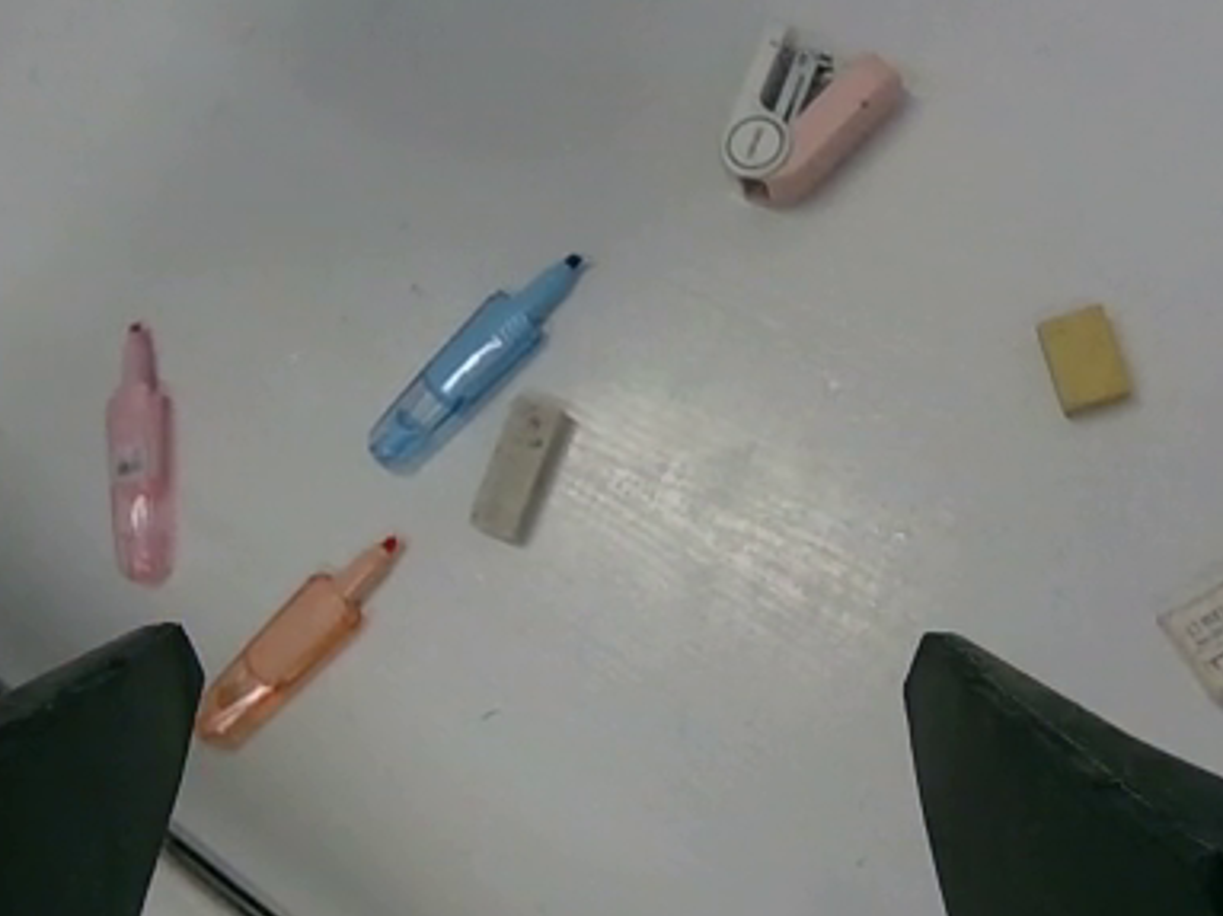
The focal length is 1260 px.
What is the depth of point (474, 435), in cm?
50.1
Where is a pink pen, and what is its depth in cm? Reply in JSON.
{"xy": [142, 413], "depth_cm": 54.3}
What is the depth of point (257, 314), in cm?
54.6
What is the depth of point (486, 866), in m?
0.466
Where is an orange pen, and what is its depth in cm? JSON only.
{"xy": [320, 620], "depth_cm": 49.6}
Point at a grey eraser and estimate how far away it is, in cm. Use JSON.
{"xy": [534, 435], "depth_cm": 48.4}
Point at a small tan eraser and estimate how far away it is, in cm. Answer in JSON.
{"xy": [1080, 346], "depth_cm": 42.8}
